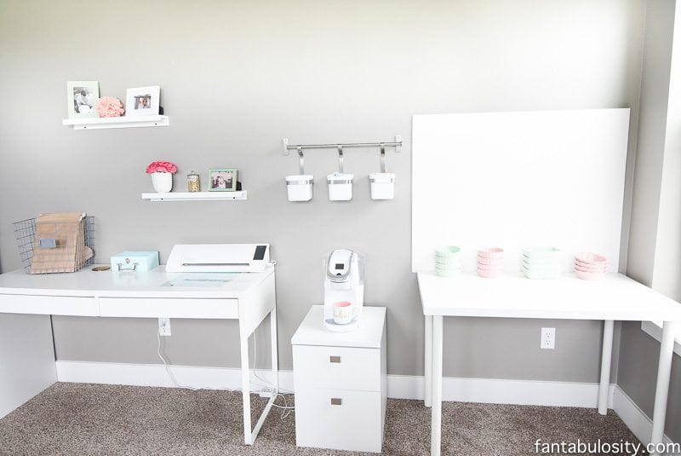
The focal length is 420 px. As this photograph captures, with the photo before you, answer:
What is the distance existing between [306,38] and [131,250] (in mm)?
1551

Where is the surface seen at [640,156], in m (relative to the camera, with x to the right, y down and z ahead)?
(1.43, -0.34, 2.00)

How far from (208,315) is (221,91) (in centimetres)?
119

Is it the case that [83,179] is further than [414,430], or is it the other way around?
[83,179]

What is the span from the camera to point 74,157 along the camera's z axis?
245 centimetres

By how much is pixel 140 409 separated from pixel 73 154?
1500 mm

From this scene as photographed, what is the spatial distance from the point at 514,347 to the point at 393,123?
1355 millimetres

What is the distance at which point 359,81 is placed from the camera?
7.05 ft

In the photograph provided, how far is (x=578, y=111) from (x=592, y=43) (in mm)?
322

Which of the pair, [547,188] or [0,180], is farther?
[0,180]

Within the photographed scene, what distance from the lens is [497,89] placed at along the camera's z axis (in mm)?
2080

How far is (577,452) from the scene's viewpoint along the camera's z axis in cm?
188

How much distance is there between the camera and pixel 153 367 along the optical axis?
2529mm

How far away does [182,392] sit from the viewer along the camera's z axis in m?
2.46

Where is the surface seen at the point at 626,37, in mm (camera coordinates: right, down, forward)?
(1356, -898, 1984)

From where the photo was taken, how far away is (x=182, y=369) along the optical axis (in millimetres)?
2514

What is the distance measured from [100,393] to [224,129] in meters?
1.71

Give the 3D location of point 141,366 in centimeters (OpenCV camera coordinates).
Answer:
(-120, 84, 254)

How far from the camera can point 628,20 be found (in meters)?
1.97

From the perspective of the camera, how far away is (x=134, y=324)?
2.53 metres

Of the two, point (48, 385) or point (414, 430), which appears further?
point (48, 385)
